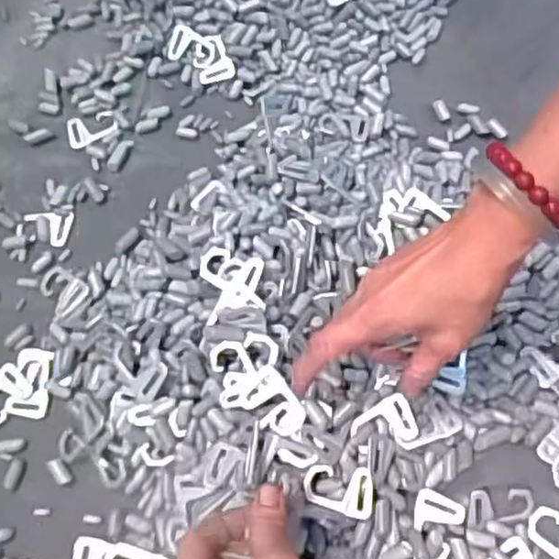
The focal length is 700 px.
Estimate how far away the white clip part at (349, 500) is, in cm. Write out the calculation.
Edges: (304, 491), (373, 491)
Actual span ~ 4.3 cm
Apparent span = 373 - 304 = 69 px
Depth = focal length * actual span / apparent span = 700 * 4.3 / 69 = 43.6 cm
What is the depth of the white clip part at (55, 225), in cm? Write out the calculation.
Edges: (23, 220), (74, 220)
Actual span ~ 4.0 cm
Apparent span = 74 - 23 = 51 px
Depth = focal length * actual span / apparent span = 700 * 4.0 / 51 = 54.9 cm
